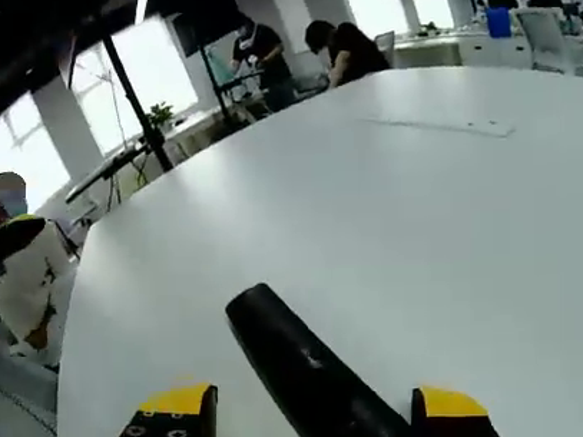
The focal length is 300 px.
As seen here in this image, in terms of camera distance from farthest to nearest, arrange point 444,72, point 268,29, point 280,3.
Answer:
point 280,3
point 268,29
point 444,72

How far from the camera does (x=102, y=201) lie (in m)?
3.41

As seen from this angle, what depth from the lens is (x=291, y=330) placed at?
164mm

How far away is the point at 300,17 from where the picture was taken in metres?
3.13

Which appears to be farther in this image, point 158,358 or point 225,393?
point 158,358

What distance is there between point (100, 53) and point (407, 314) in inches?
175.54

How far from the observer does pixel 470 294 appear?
151 mm

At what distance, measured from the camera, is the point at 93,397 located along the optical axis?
0.18m

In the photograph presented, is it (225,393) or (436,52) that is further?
(436,52)

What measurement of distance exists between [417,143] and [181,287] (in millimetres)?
325

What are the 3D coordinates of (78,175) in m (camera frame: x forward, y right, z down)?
(3.305, -2.891, -0.631)

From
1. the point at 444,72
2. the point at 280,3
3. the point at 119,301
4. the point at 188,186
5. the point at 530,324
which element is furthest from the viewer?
the point at 280,3

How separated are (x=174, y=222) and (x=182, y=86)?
4.12 meters

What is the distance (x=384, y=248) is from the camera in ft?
0.70

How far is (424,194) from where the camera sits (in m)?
0.26

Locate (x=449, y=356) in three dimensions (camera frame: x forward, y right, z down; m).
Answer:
(0.126, 0.080, 0.069)

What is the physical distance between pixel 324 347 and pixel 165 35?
460.5cm

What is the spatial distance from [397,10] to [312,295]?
581.0 centimetres

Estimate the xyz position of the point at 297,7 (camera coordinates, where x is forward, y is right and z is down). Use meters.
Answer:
(3.063, 0.025, -2.617)

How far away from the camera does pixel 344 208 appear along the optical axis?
0.28 metres

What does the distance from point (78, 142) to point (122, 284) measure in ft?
13.29

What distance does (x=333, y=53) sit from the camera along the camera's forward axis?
2027 millimetres

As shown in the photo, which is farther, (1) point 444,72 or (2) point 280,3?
(2) point 280,3
